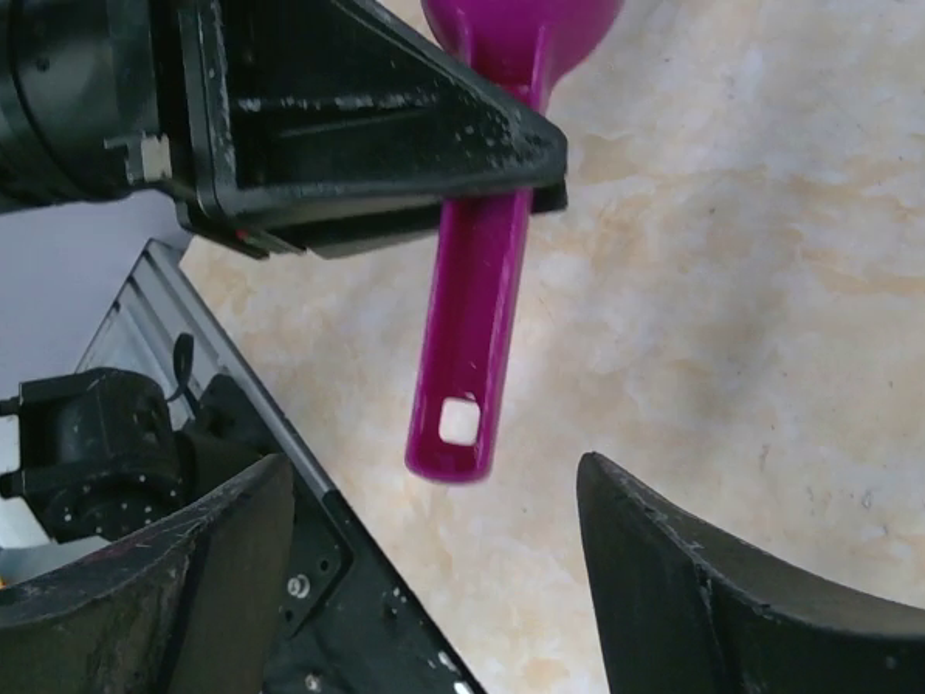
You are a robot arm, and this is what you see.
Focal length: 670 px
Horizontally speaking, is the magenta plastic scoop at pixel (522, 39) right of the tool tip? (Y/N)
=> Y.
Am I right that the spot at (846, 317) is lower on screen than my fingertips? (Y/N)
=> N.
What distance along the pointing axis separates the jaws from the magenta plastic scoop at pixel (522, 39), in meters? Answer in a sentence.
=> Moving straight along its axis, the tool tip reaches the level of the magenta plastic scoop at pixel (522, 39) after 0.090 m.
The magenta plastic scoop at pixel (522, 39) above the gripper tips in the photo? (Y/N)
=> Y.
